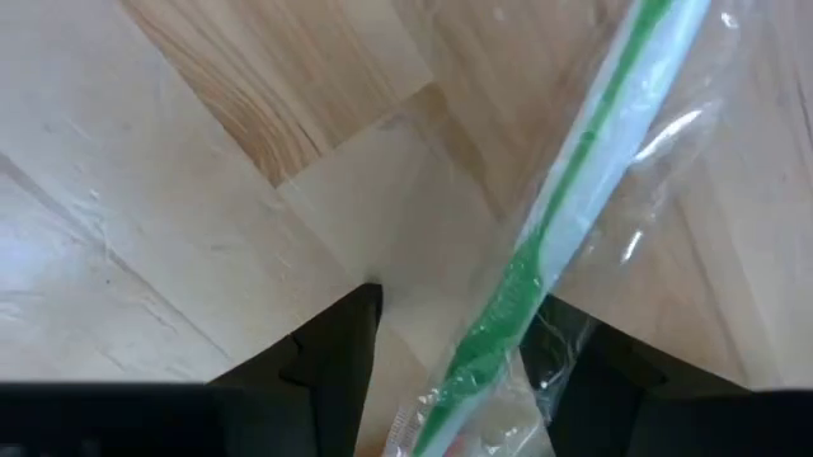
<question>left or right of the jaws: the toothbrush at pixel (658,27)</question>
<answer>right</answer>
